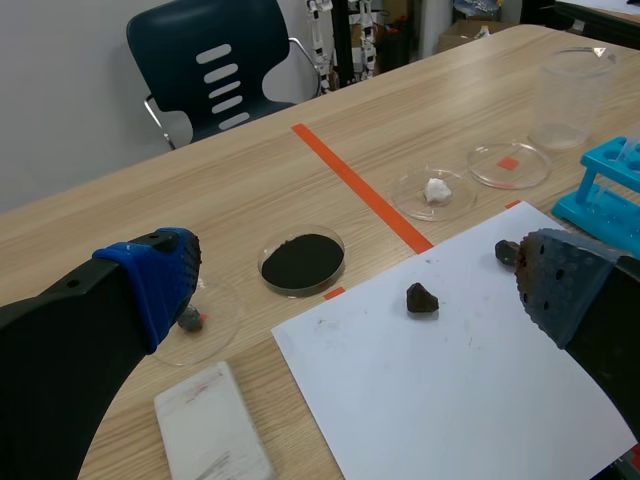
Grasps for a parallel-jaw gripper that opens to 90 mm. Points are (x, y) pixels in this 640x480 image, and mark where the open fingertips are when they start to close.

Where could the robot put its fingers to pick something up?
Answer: [[403, 321], [434, 290]]

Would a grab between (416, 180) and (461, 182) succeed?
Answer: No

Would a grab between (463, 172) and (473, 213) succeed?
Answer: No

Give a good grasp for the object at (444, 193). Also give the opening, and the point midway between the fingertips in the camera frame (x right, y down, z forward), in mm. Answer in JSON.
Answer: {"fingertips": [[414, 192], [461, 194]], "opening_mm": 50, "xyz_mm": [127, -60, 437]}

